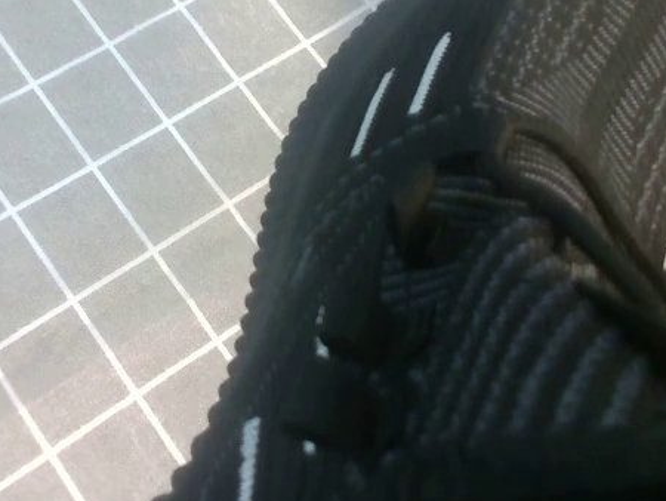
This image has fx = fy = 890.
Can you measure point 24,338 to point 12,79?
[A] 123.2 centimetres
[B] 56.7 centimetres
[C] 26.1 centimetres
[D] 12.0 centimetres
[D] 12.0 centimetres
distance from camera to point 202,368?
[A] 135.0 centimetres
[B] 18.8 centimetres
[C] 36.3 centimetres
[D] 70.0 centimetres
[C] 36.3 centimetres
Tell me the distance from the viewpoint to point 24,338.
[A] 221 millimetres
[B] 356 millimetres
[B] 356 millimetres
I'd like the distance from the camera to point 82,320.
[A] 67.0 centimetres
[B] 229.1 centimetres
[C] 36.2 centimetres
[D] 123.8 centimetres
[C] 36.2 centimetres
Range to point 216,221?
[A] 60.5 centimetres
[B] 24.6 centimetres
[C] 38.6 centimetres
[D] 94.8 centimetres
[C] 38.6 centimetres
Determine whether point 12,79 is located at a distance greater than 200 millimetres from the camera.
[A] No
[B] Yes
[B] Yes
